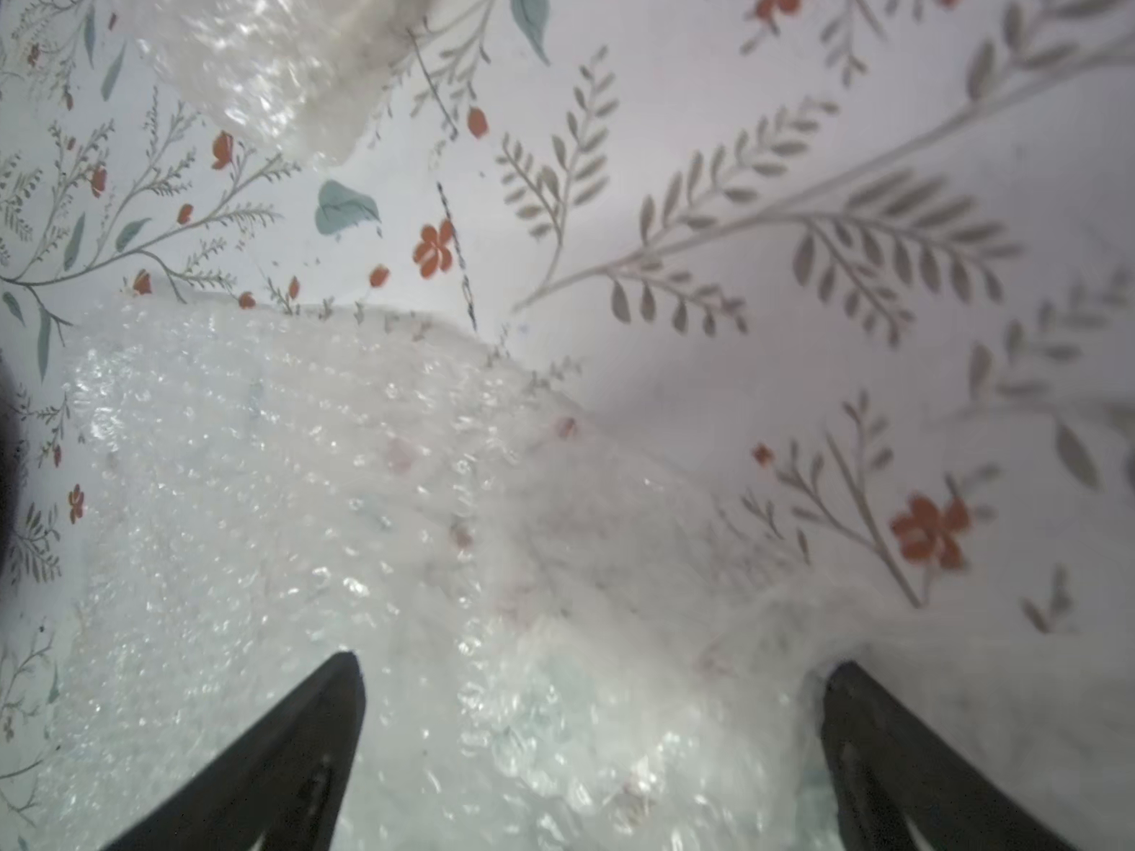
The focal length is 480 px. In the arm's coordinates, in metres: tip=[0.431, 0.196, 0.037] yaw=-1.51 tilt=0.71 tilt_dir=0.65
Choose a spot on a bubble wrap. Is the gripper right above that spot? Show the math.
Bubble wrap: pixel (357, 492)
Going straight down, the gripper lands at: (634, 647)
Error right in the image: about -0.094 m
Error up in the image: about 0.031 m
Image right, in the arm's axes = (cos(yaw), sin(yaw)) = (cos(-1.51), sin(-1.51)) = (0.061, -0.998)
Image up, in the arm's axes = (-sin(yaw), cos(yaw)) = (0.998, 0.061)
Move = error right * image right + error up * image up = -0.094 * (0.061, -0.998) + 0.031 * (0.998, 0.061) = (0.025, 0.096) m
Goal = tip + move = (0.431, 0.196) + (0.025, 0.096) = (0.456, 0.292) m
Distance to move = sqrt(0.025^2 + 0.096^2) = 0.099 m
Lined up (within 0.02 m)? 0.099 >= 0.02, so no
